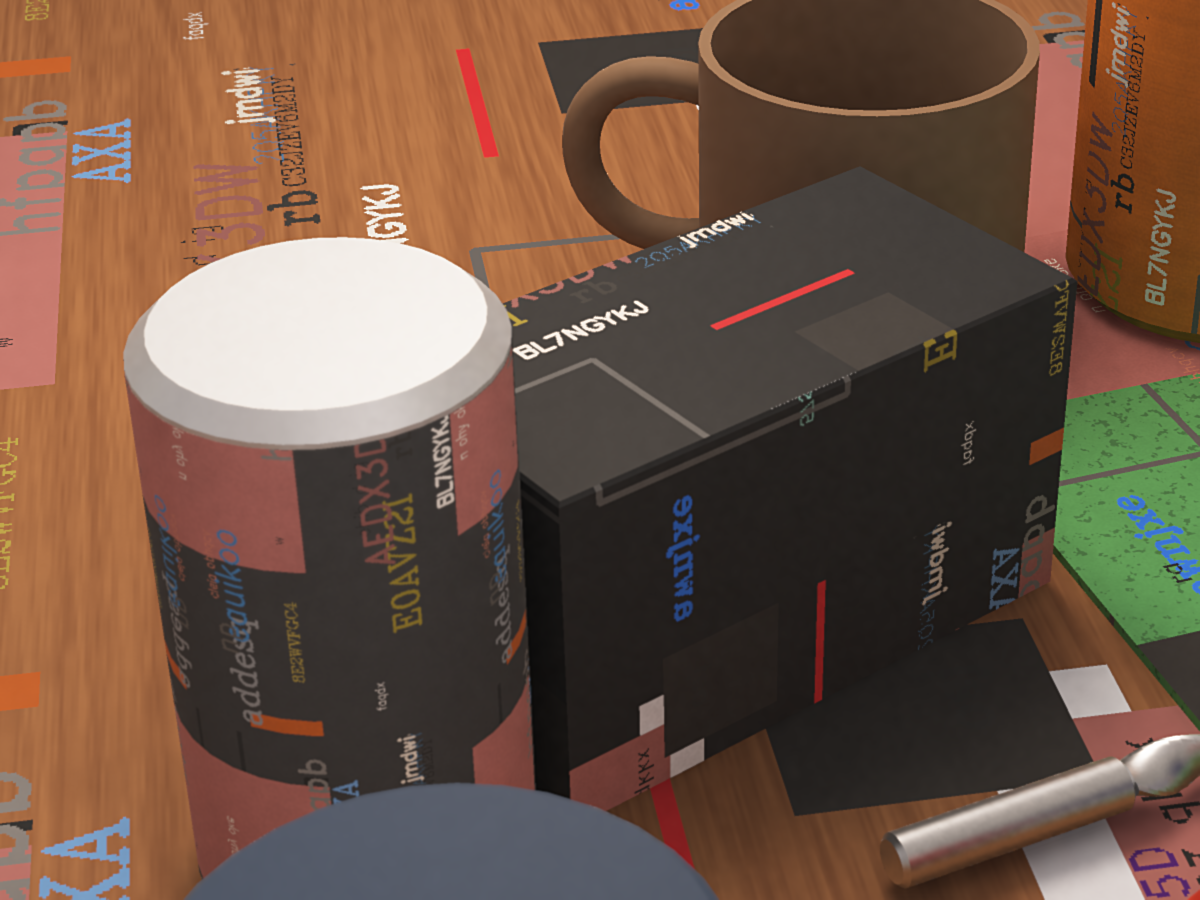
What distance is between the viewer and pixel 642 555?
18.67 inches

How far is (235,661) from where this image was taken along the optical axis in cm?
42.9

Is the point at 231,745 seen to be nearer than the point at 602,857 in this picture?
No

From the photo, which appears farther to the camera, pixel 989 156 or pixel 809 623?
pixel 989 156

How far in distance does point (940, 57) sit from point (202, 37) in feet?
0.922

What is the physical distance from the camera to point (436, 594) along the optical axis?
0.425 meters

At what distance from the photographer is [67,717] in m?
0.531

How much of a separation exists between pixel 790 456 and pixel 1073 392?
0.524 feet

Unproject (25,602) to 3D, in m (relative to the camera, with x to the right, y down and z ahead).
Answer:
(-0.130, 0.034, 0.566)

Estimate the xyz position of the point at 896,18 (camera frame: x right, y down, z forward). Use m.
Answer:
(0.077, -0.113, 0.654)

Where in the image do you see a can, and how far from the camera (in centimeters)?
(333, 530), 41.0 centimeters

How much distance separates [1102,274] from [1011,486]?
0.128 meters

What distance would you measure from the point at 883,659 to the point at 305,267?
0.166 meters

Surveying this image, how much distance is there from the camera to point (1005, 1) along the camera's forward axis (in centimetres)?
83.5

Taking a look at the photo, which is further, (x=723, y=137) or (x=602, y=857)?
(x=723, y=137)

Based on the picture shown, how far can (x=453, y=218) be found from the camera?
2.348 ft

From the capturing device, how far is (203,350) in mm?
418

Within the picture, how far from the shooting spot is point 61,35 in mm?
831
